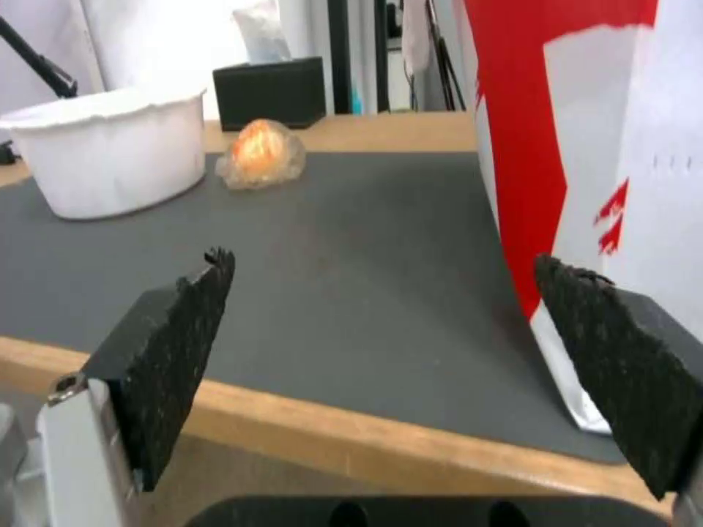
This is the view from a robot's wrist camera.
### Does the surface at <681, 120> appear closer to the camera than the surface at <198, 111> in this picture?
Yes

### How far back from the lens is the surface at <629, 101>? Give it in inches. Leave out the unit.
5.5

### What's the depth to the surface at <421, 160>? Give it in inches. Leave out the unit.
20.3

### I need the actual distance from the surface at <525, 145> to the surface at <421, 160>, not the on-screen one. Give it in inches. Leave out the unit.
13.5

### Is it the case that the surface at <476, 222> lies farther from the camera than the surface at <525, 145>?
Yes

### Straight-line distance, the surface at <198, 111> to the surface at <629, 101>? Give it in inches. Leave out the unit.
18.1

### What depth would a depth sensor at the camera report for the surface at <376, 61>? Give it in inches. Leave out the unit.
54.4

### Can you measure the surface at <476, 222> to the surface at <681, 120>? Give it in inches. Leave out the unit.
8.7

